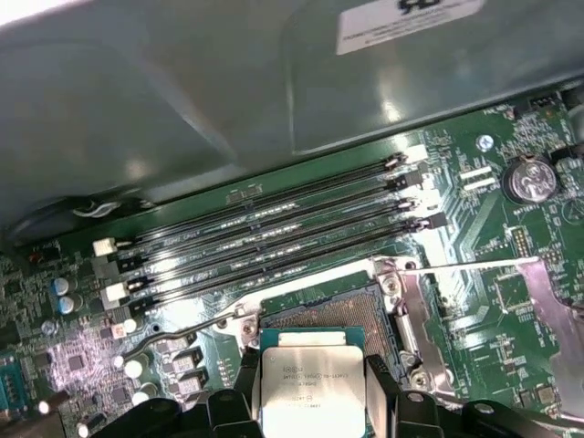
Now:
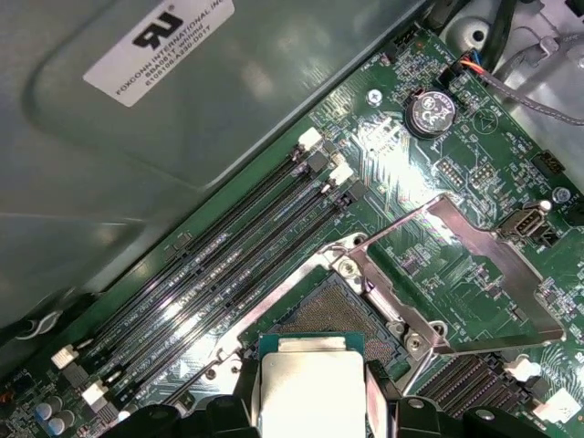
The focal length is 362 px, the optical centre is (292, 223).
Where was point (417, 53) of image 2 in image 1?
[542, 120]
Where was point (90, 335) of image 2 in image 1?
[131, 238]
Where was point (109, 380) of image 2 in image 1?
[130, 286]
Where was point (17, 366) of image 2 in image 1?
[53, 235]
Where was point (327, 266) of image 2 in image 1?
[371, 275]
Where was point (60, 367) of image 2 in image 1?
[97, 254]
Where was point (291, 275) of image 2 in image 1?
[335, 268]
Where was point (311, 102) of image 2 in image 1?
[425, 121]
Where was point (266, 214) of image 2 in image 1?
[339, 204]
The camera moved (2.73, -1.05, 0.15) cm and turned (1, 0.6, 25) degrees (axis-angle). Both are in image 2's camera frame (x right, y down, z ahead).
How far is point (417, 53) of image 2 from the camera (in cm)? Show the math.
In image 1: (542, 120)
Lens distortion: small
With the camera's turn undone = (542, 120) rotated by (-1, -0.6, -25) degrees = (470, 34)
Parallax in x = 470 − 417 = 53 px
Pixels from centre = 470 − 292 = 178 px
Depth = (focal length × move right − pixels from centre × move ahead) / parallax = (362 × 2.73 − 178 × 0.15) / 53 = (988.26 − 26.7) / 53 = 961.56 / 53 = 18.1 cm
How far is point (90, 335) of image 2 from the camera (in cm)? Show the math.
In image 1: (131, 238)
Lens distortion: small
With the camera's turn undone = (131, 238) rotated by (-1, -0.6, -25) degrees = (149, 312)
Parallax in x = 149 − 90 = 59 px
Pixels from centre = 149 − 292 = -143 px
Depth = (focal length × move right − pixels from centre × move ahead) / parallax = (362 × 2.73 − (-143) × 0.15) / 59 = (988.26 − (-21.45)) / 59 = 1009.71 / 59 = 17.1 cm
